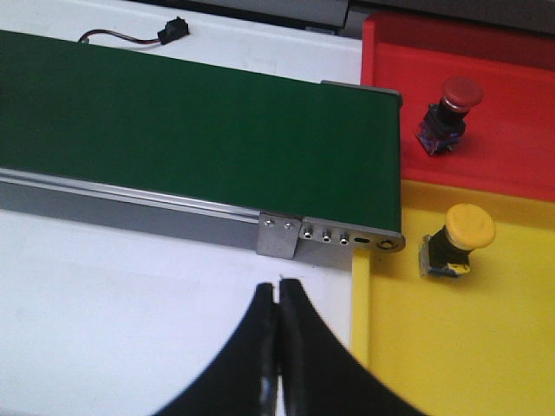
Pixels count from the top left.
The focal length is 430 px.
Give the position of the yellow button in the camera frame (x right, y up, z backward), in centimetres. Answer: (15.0, -2.2, -32.7)
